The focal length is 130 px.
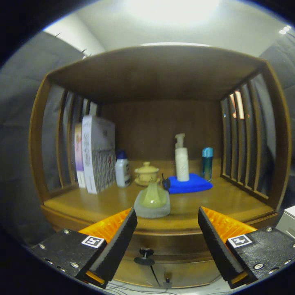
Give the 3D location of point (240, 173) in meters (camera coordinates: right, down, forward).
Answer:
(0.281, 0.089, 0.330)

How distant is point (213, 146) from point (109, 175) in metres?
0.413

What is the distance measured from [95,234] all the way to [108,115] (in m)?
0.539

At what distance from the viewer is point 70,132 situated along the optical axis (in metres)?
0.375

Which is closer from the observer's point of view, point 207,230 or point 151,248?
point 207,230

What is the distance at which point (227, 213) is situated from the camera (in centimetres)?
20.0

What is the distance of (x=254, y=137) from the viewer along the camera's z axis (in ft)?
0.856

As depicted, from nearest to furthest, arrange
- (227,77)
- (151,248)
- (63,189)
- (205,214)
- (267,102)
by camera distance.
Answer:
1. (205,214)
2. (151,248)
3. (267,102)
4. (227,77)
5. (63,189)

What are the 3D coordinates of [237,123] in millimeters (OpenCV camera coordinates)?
(275, -92, 343)

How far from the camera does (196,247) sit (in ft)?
0.509

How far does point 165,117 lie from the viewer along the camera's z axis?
0.517 m

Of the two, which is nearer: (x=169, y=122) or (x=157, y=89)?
(x=157, y=89)

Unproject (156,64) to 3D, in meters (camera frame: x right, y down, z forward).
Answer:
(0.011, -0.225, 0.258)

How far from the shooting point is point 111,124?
46.9 centimetres

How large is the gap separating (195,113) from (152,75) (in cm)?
26.4

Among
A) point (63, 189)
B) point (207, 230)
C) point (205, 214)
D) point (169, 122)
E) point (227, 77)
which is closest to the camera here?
point (207, 230)

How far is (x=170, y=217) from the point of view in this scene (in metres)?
0.223

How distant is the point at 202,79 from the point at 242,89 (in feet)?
0.415

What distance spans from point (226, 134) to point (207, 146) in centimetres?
9.4

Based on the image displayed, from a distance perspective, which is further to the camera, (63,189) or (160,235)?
(63,189)

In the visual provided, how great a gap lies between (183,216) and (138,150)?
14.08 inches

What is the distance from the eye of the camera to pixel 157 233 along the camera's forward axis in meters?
0.174

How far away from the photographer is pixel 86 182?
351mm
